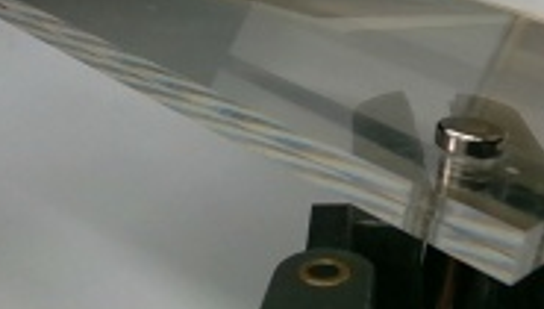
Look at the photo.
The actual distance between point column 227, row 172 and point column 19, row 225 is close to 11 centimetres.
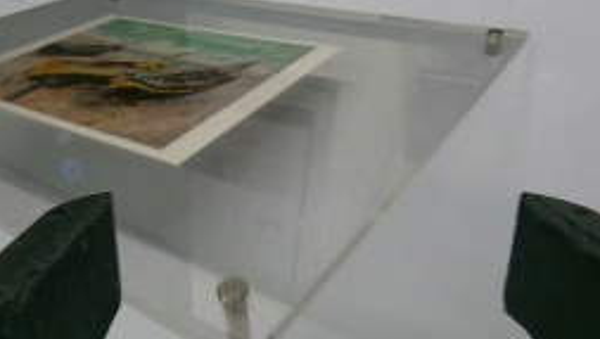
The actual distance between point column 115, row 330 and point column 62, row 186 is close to 6 centimetres.
